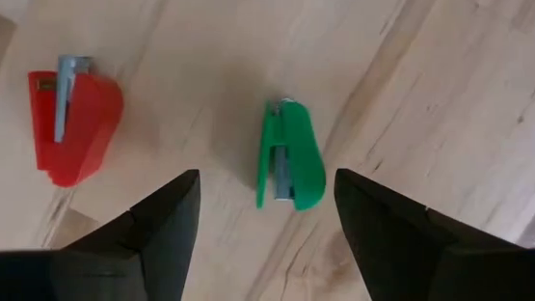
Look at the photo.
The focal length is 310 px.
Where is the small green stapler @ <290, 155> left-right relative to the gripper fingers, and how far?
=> Right 0.6 cm.
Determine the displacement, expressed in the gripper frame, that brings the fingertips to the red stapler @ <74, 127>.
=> Left 6.9 cm / up 1.7 cm / forward 0.6 cm.
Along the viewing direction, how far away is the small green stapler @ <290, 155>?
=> 10.9 cm.
